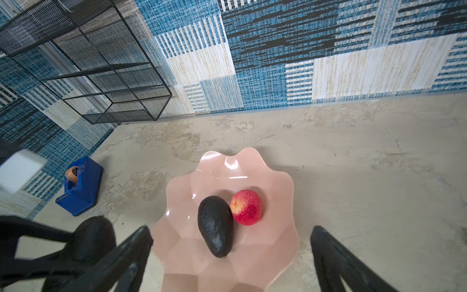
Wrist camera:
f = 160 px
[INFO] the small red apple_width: 56 mm
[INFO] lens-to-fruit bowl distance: 260 mm
